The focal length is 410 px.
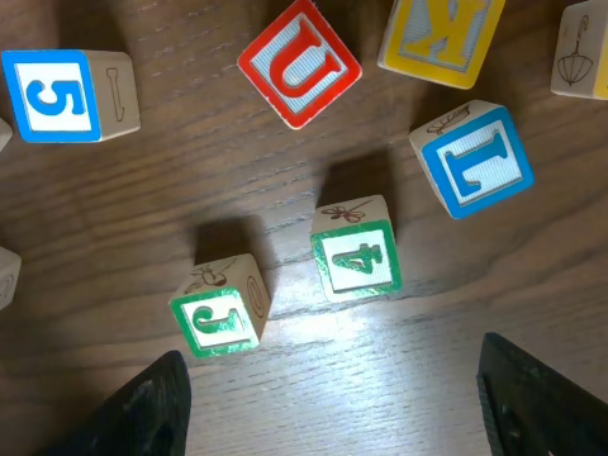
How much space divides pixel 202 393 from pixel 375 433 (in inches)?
3.81

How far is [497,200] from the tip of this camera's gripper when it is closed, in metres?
0.089

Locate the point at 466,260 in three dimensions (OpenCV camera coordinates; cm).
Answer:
(7.3, 1.4, 18.1)

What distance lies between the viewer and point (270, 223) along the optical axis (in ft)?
0.603

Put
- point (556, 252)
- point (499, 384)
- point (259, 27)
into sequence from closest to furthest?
point (499, 384), point (259, 27), point (556, 252)

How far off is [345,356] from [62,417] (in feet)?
0.550

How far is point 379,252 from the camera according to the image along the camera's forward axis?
0.151 meters

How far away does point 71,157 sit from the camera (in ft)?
0.596

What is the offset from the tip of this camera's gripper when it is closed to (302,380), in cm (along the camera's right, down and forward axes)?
(-0.5, 4.5, 11.9)

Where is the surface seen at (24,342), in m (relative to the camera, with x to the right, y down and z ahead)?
(-0.147, 0.061, 0.222)

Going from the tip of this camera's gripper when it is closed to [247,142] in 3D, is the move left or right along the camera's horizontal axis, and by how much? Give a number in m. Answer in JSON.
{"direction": "left", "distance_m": 0.027}

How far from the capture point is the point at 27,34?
0.165m

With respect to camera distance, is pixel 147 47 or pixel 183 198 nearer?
pixel 147 47

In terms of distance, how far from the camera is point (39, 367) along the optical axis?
8.94 inches

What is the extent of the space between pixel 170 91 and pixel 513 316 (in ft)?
0.597

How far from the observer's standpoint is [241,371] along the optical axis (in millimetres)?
216

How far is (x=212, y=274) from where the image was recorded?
0.179 meters

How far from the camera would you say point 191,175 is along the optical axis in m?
0.179

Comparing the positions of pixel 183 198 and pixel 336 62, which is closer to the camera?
pixel 336 62

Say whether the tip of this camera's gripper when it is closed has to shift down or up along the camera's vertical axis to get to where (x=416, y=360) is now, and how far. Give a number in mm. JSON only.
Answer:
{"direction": "down", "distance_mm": 32}

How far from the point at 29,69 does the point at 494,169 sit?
15.9 centimetres

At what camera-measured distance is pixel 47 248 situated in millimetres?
199

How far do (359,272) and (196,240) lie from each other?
0.079 m

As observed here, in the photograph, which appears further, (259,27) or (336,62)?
(259,27)

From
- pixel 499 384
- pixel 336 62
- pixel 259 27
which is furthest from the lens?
pixel 259 27

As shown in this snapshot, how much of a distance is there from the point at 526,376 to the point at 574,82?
11.5 centimetres

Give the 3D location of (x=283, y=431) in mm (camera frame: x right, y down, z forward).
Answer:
(-11, 113, 228)
